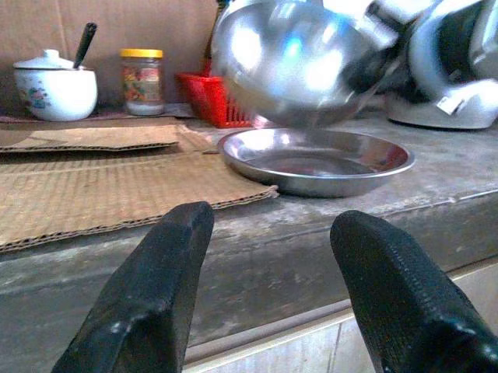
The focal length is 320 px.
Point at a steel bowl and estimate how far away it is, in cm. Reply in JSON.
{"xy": [310, 162], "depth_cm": 33.8}
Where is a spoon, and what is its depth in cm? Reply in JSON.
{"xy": [90, 27], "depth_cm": 44.5}
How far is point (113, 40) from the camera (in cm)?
59.3
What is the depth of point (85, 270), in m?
0.17
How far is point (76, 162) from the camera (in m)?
0.32
